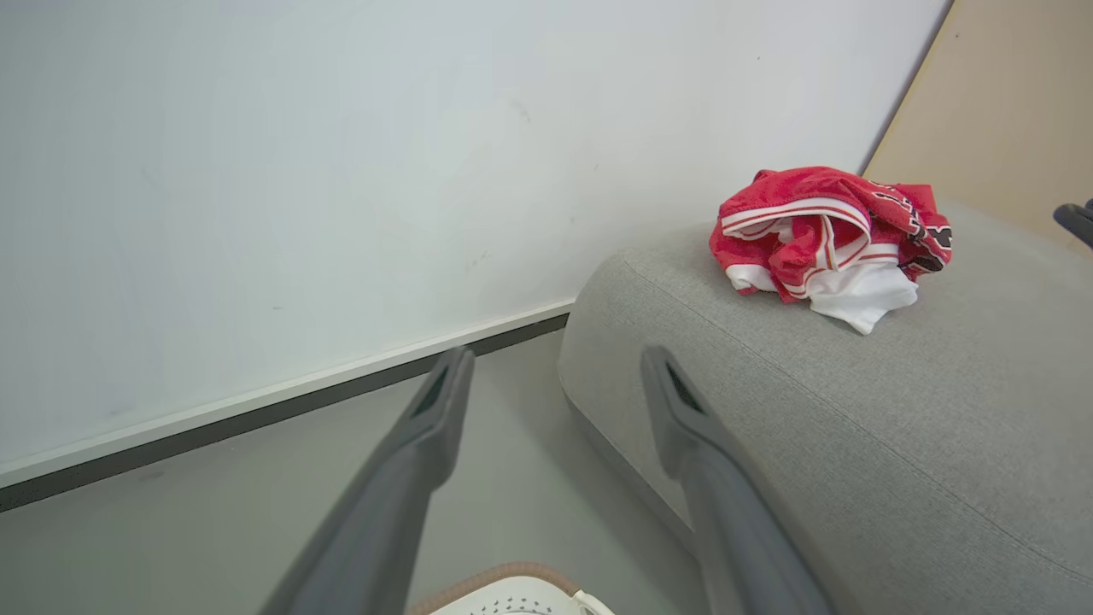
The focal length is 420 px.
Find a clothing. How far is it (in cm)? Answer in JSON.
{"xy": [829, 237], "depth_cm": 37.4}
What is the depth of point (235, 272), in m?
0.489
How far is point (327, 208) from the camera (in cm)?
51.0
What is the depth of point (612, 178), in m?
0.761
